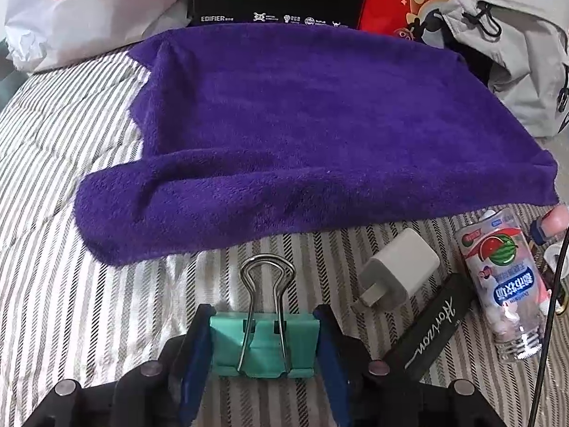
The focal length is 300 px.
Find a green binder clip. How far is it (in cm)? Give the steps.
Pixel: (259, 344)
Opposite edges: (213, 316), (312, 316)
Size in the image = 312 - 213 = 99 px
True size: about 3.8 cm
Depth = focal length * true size / size in the image = 300 * 3.8 / 99 = 11.5 cm
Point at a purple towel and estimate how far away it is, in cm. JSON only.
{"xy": [269, 129], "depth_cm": 18.7}
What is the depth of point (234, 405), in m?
0.11
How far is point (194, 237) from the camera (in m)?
0.12
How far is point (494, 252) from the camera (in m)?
0.12
